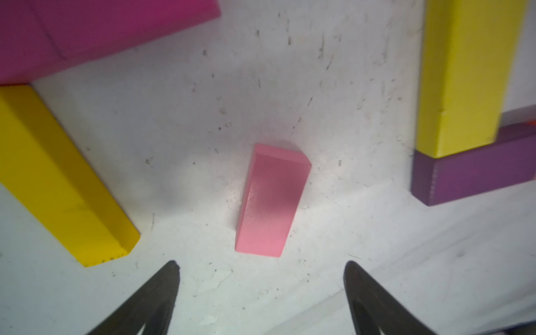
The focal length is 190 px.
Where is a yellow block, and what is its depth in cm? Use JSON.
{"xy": [47, 175], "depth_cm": 8.5}
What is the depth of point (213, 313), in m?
0.16
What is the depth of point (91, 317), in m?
0.15
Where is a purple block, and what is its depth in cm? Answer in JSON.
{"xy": [486, 162], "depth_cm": 9.6}
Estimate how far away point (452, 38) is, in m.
0.07
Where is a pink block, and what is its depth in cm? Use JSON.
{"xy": [280, 168], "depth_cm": 9.1}
